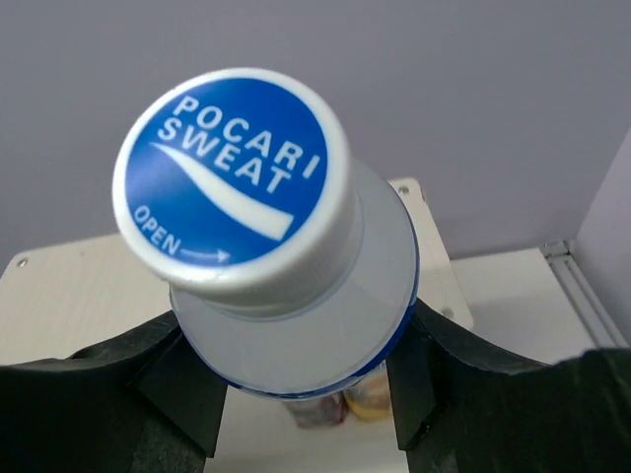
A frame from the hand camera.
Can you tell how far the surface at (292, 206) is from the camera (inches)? 2.3
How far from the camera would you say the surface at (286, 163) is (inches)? 2.4
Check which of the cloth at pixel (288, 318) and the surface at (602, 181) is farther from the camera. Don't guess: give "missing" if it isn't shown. missing
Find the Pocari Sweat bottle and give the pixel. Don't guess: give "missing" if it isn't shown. (296, 296)
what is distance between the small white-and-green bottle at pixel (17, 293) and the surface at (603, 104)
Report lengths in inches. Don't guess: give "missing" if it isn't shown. missing
